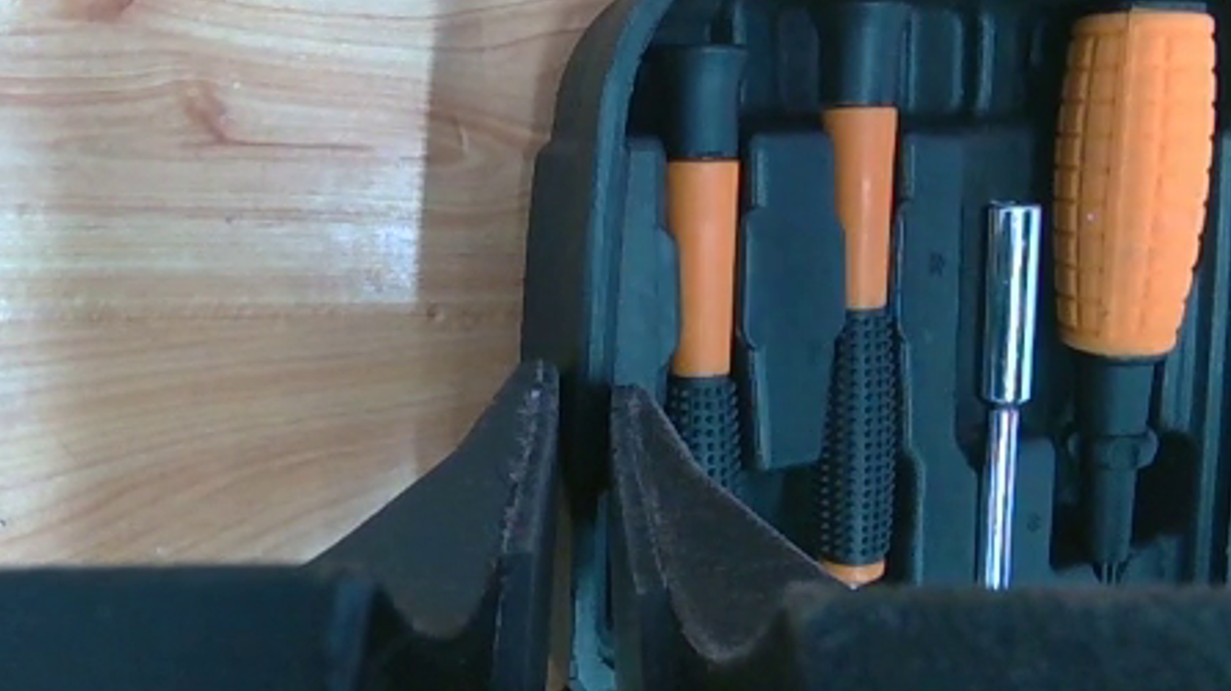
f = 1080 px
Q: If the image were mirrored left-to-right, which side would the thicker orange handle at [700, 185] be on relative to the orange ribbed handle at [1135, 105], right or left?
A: Right
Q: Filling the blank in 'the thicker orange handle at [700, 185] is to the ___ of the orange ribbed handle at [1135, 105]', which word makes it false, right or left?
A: Right
